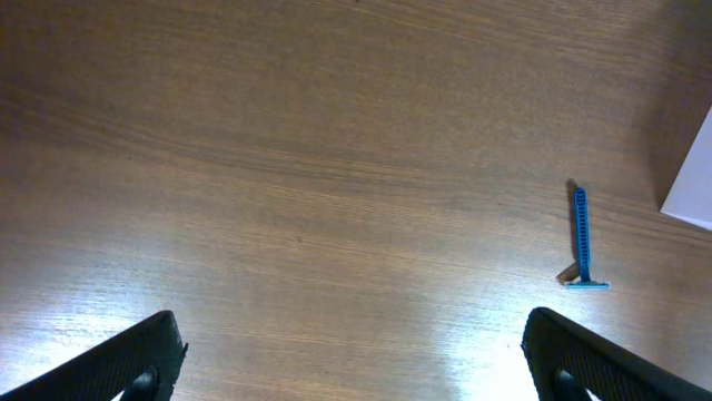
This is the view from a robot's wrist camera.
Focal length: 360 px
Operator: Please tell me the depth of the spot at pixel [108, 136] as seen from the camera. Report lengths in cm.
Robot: 34.9 cm.
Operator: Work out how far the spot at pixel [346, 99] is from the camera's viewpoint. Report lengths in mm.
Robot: 360 mm.
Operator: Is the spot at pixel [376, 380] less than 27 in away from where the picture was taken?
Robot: Yes.
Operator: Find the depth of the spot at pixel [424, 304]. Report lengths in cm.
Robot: 40.0 cm.
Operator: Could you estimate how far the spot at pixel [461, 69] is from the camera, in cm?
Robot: 36.4 cm.
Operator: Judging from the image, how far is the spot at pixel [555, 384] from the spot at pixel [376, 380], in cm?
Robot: 36.7 cm.
